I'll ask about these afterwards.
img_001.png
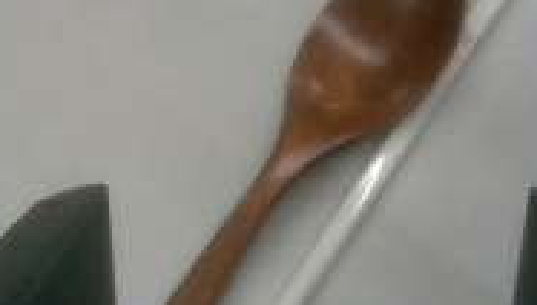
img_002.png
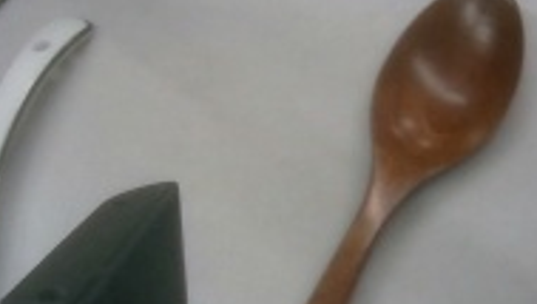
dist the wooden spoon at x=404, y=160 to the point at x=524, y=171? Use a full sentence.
The Euclidean distance from the wooden spoon at x=404, y=160 to the point at x=524, y=171 measures 0.038m.

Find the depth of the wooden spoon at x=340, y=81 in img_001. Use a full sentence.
The scene depth at the wooden spoon at x=340, y=81 in img_001 is 0.172m.

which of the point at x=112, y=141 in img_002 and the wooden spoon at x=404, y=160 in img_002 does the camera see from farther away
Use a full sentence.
Checking the point at x=112, y=141 in img_002 against the wooden spoon at x=404, y=160 in img_002, the farther from the camera turns out to be the point at x=112, y=141 in img_002.

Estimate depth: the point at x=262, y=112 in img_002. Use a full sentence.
In camera coordinates, the point at x=262, y=112 in img_002 has a depth of 0.209m.

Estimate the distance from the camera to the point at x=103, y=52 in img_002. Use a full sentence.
The z-distance from the camera to the point at x=103, y=52 in img_002 is 0.235m.

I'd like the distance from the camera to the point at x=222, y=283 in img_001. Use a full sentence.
From the look of it, the point at x=222, y=283 in img_001 is 0.162m from the camera.

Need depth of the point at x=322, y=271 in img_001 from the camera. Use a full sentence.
The point at x=322, y=271 in img_001 has a depth from the camera of 0.167m.

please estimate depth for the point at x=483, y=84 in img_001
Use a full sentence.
Looking through the camera, the point at x=483, y=84 in img_001 is about 0.182m away.

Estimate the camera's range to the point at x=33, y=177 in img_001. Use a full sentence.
The point at x=33, y=177 in img_001 is at a depth of 0.187m.

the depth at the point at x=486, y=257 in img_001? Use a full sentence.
Along the camera's viewing axis, the point at x=486, y=257 in img_001 is 0.164m out.

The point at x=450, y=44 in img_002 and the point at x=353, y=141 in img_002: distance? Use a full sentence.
Measured point to point, the point at x=450, y=44 in img_002 and the point at x=353, y=141 in img_002 are 0.042m apart.

